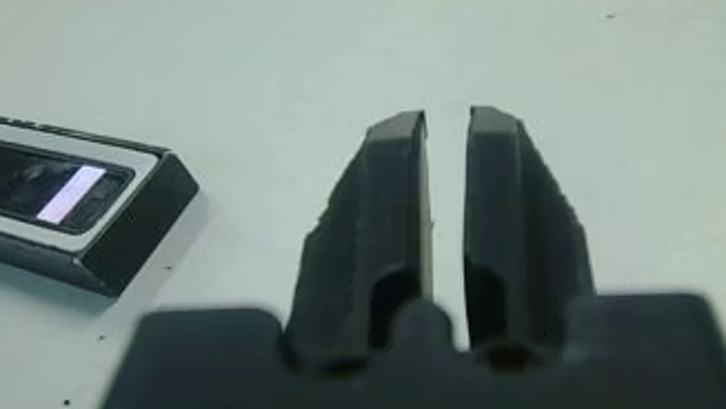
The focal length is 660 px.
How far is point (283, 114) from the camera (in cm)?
26.7
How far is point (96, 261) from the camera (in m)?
0.210
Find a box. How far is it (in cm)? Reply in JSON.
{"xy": [101, 254], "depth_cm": 21.1}
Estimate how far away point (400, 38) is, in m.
0.286
